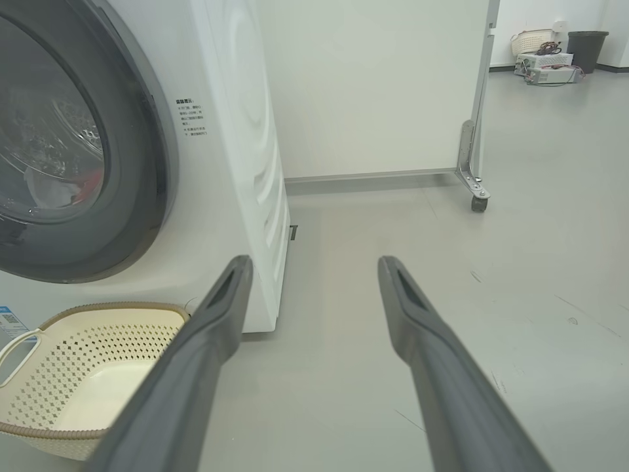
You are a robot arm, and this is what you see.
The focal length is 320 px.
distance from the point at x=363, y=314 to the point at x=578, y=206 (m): 0.81
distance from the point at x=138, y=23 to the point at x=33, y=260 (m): 0.39
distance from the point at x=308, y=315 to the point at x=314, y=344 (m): 0.08
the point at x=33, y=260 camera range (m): 0.48
